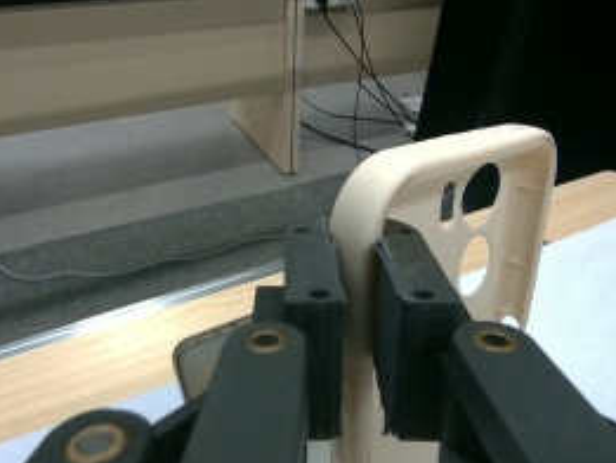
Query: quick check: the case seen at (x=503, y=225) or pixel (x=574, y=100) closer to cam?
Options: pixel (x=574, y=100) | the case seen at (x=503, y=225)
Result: the case seen at (x=503, y=225)
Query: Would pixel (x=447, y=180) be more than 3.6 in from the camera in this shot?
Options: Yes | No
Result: Yes
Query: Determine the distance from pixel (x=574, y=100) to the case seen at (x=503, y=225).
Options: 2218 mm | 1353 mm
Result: 1353 mm
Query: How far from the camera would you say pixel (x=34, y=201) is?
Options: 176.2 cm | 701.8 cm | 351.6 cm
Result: 176.2 cm
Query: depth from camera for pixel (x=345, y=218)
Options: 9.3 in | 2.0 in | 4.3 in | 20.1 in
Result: 4.3 in
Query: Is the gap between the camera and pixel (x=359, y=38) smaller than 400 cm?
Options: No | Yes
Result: Yes
